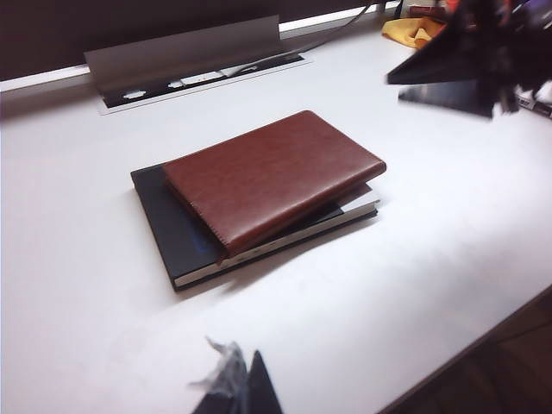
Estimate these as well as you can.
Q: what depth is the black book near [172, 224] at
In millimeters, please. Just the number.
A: 411
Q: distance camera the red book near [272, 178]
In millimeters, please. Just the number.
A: 434
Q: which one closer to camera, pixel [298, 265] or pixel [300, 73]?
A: pixel [298, 265]
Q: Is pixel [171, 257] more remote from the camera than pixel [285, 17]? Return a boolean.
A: False
